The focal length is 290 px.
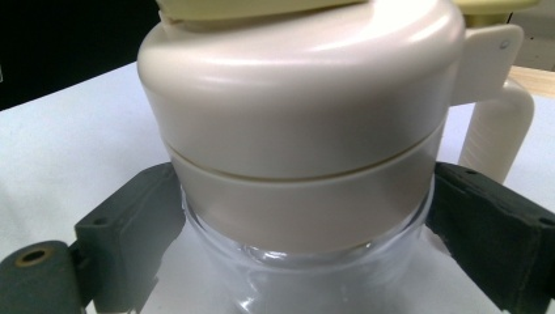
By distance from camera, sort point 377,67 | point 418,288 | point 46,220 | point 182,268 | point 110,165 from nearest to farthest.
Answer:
point 377,67 < point 418,288 < point 182,268 < point 46,220 < point 110,165

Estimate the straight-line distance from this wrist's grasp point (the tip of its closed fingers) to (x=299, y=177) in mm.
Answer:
67

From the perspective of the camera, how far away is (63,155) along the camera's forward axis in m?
0.244

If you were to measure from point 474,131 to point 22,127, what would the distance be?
38.8 centimetres

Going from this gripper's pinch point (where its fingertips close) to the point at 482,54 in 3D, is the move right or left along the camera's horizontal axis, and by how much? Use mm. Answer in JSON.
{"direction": "right", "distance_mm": 44}

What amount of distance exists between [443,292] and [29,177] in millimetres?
292

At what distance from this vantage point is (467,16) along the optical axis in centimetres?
7.0

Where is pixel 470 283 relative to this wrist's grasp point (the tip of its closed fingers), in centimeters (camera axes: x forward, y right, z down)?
(1.1, 7.6, 4.9)

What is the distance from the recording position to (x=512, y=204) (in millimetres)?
65

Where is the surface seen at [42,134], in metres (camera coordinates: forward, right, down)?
(0.277, -0.230, -0.022)

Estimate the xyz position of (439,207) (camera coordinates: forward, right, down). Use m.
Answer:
(0.083, 0.048, 0.015)

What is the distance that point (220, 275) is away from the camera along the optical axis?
0.456 ft

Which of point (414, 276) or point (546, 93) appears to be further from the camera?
point (546, 93)

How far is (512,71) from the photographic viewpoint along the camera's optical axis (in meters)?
0.294

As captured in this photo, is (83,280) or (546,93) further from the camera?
(546,93)

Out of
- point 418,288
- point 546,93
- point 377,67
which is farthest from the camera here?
point 546,93

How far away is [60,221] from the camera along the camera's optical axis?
0.183 m

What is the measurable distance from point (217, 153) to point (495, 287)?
0.073 meters

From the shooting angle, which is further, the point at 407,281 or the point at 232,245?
the point at 407,281

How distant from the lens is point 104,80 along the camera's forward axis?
1.214 ft

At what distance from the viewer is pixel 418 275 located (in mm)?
129

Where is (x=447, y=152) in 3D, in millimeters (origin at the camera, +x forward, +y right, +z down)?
(186, 112, -3)

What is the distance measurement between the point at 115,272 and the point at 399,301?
11.2 cm

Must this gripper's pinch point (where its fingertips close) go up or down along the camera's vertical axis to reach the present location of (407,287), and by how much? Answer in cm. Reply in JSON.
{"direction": "down", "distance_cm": 5.1}

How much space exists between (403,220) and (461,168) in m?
0.036

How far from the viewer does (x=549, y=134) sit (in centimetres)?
18.6

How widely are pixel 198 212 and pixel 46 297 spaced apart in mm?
31
